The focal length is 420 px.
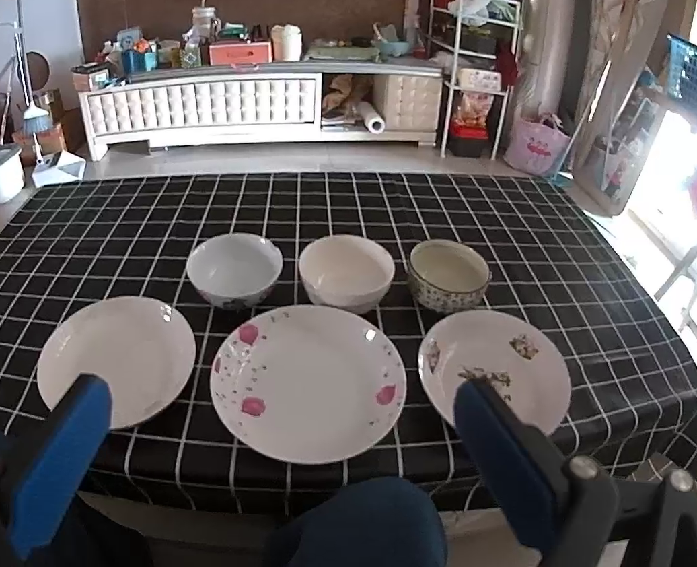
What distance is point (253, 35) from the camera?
1.561 metres

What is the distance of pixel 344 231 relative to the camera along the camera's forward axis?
60.5 cm

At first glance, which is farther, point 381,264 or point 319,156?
point 319,156

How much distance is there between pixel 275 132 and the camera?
1.749 meters

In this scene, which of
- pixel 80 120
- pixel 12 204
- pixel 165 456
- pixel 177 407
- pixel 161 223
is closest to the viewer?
pixel 165 456

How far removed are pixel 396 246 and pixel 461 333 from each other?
0.189 meters

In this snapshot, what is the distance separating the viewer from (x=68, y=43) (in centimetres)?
149.2

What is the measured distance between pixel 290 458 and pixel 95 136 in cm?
190.5

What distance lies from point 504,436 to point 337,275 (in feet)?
1.329

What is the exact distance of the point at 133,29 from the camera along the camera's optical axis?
1.525 metres

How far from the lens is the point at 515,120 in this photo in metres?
1.787

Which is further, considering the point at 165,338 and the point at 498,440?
the point at 165,338

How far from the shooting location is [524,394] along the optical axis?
39.9cm

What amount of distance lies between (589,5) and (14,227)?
236.3 centimetres

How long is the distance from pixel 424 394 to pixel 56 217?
649 millimetres

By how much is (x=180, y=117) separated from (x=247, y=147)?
0.346 metres

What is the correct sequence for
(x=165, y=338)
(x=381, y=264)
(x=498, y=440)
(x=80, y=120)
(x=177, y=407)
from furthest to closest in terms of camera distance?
1. (x=80, y=120)
2. (x=381, y=264)
3. (x=165, y=338)
4. (x=177, y=407)
5. (x=498, y=440)

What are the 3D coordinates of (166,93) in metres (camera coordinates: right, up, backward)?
(-0.774, 0.833, -1.524)

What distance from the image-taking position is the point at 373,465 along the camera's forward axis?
0.337m

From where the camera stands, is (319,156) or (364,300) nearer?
(364,300)

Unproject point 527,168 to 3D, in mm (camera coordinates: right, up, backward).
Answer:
(885, 538, -1810)

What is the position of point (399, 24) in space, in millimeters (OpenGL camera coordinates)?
(306, 1282, -1762)

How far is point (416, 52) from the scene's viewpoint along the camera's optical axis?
1.784 meters
